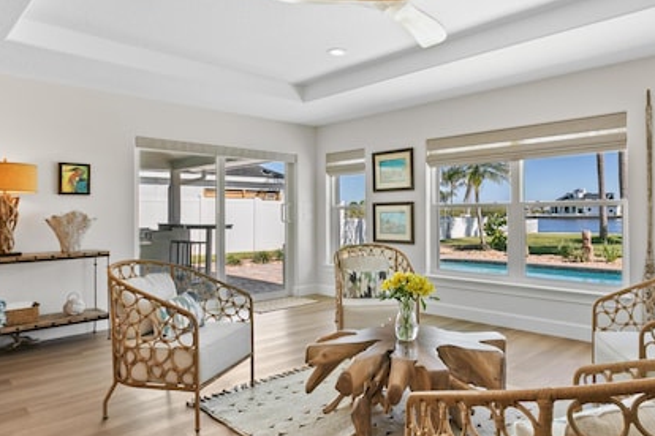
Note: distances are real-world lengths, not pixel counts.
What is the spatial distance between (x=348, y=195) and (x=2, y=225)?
390cm

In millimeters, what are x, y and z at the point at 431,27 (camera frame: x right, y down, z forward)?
(639, -1157, 2842)

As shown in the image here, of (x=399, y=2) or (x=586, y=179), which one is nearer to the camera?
(x=399, y=2)

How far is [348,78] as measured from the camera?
506 centimetres

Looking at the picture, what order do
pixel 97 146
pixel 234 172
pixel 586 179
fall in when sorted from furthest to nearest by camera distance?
pixel 234 172
pixel 97 146
pixel 586 179

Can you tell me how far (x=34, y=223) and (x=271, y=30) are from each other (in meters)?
2.88

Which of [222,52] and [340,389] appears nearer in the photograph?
[340,389]

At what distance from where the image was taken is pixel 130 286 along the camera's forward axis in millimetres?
2822

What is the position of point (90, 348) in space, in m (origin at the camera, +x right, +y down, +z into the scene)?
(-2.08, 1.17, 4.58)

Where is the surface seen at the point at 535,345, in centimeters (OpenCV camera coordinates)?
(187, 114, 405)

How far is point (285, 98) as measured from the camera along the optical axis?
5.51 m

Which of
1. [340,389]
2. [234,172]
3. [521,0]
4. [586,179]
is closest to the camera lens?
[340,389]

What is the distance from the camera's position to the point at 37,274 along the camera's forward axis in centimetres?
483

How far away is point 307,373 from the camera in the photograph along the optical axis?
3527mm

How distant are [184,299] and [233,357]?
1.62 ft

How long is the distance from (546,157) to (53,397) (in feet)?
14.6

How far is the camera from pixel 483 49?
378cm

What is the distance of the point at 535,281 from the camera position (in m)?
4.62

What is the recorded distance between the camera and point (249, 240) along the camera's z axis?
21.5 feet

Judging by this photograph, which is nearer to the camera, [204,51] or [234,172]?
[204,51]

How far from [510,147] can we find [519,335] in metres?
1.90

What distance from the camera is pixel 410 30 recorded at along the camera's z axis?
9.50 ft

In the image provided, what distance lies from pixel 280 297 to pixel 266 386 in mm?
3400
